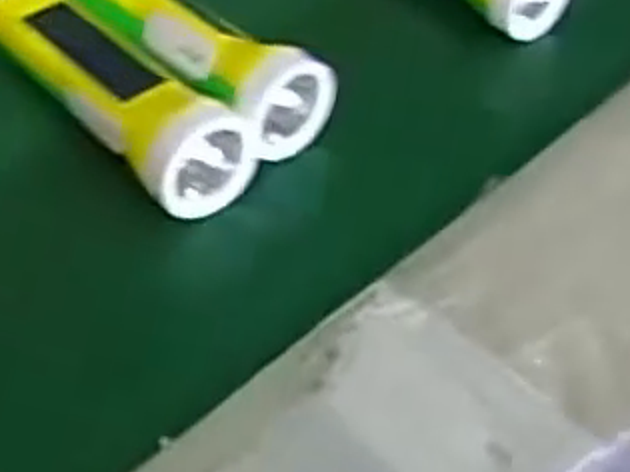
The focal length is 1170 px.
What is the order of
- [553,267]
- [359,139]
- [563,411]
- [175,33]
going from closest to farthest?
1. [563,411]
2. [553,267]
3. [175,33]
4. [359,139]

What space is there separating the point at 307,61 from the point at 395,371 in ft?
0.544

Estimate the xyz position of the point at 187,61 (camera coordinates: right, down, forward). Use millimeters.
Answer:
(-63, -86, 577)

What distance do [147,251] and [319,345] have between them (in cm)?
11.2

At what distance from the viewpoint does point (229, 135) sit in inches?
21.30

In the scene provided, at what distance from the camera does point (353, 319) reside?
512mm

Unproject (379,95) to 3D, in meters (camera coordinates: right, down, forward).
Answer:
(0.037, -0.081, 0.673)

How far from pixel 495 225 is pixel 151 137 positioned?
0.165 meters

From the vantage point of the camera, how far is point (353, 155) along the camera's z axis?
0.662 m

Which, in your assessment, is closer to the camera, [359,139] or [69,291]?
[69,291]

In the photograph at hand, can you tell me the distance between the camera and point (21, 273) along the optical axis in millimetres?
547

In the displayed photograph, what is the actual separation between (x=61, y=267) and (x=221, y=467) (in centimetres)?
14.6

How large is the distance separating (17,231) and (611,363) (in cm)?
28.0

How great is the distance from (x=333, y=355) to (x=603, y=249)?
143 millimetres

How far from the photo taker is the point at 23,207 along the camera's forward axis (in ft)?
1.869

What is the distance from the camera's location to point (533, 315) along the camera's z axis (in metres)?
0.517

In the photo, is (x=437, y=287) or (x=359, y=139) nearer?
(x=437, y=287)

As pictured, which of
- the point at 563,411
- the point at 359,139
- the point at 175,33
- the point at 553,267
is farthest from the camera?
the point at 359,139

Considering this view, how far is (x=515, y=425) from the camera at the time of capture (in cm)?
47.7

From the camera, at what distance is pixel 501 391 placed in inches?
19.20

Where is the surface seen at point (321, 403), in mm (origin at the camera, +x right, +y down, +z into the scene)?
(3, 69, 482)

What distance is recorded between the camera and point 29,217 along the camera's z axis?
566mm
